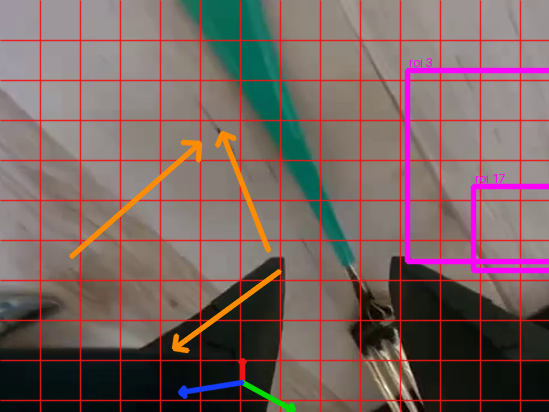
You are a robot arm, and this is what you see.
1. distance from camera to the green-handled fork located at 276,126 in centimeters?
12.0
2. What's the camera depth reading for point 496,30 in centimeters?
11.7
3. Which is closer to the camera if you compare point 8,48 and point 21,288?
point 8,48
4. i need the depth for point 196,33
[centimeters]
10.8
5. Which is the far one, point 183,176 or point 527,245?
point 527,245
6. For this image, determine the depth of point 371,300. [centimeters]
15.8
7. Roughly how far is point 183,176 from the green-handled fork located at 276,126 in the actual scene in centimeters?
3.5
